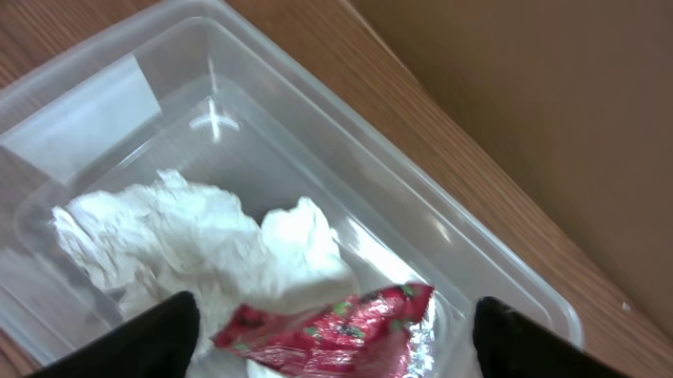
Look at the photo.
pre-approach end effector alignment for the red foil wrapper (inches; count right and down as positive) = +0.2, +4.0
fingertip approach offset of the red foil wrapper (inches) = 3.0
